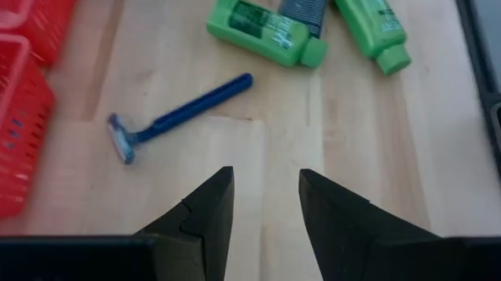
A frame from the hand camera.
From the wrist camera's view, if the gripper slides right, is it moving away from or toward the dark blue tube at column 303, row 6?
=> toward
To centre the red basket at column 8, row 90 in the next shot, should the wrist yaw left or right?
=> left
